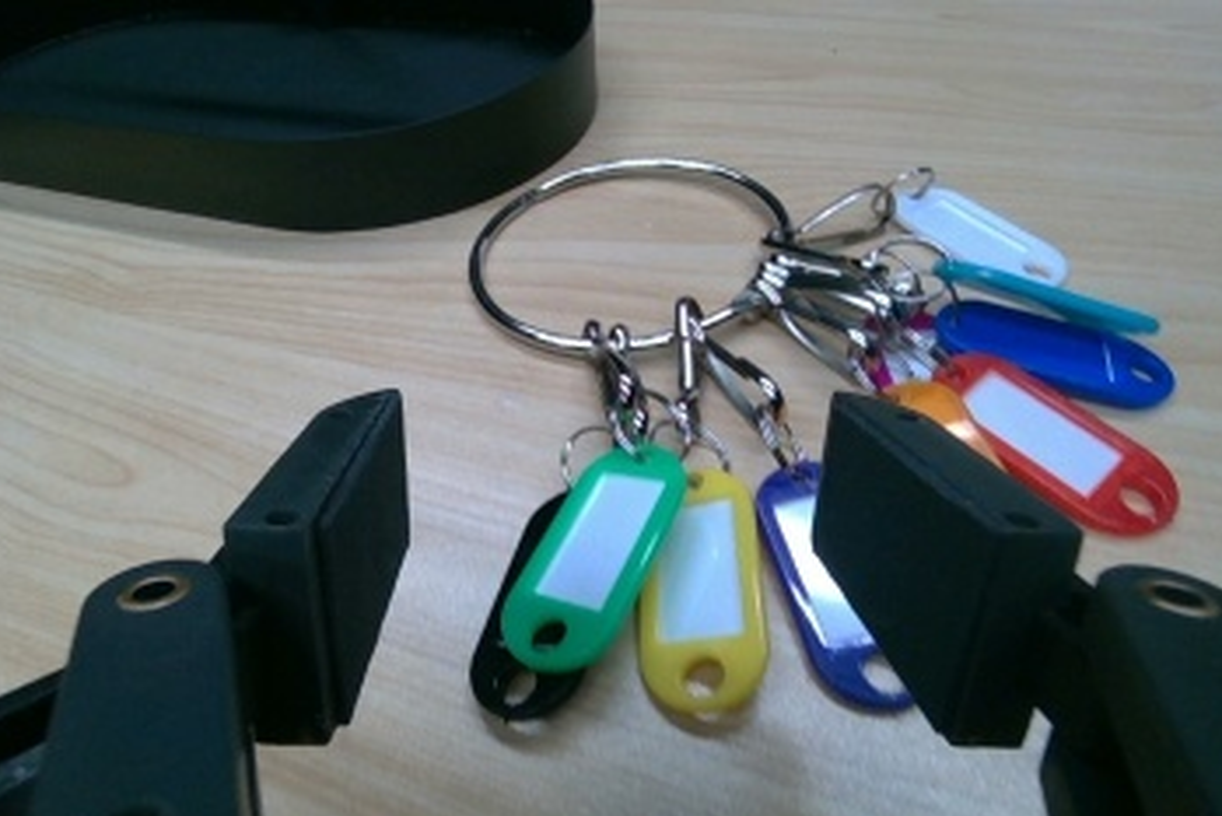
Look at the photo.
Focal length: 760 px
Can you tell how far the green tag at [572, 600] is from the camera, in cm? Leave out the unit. 12.6
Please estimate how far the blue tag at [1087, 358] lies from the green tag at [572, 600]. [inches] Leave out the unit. 4.9
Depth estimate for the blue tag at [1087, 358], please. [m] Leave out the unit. 0.160
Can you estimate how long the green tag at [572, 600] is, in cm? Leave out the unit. 4.7
